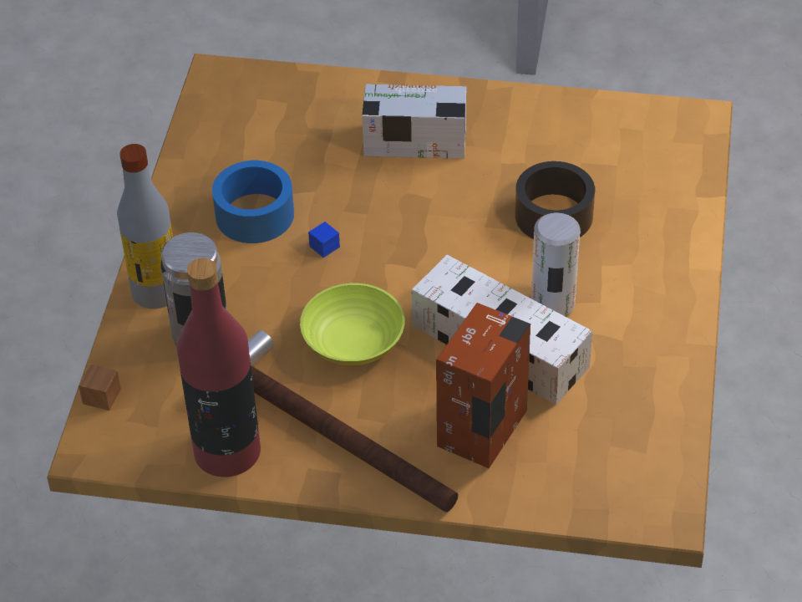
Q: Where along the depth axis is the box at <482, 385>, counting from the camera? Tell me briefly.
A: The box at <482, 385> sits about 6.8 feet away.
Q: From this vantage point, how far off is the spot at <479, 424>? Tell me briefly.
A: Close to 7.0 feet.
Q: How far away from the viewer does the can at <555, 262> sit? Tell me briefly.
A: Roughly 7.4 feet.
Q: The hammer at <344, 432> — depth? Tell me briefly.
A: 7.2 feet.
Q: Estimate how far from the lens the spot at <271, 55> is. Tell me briefly.
A: 13.4 feet.
Q: Can you tell how far the spot at <373, 538> is from the camera? Tell me briefly.
A: Close to 10.6 feet.
Q: the camera and the spot at <342, 321> more than 4.3 feet apart? Reply YES or NO.
A: YES
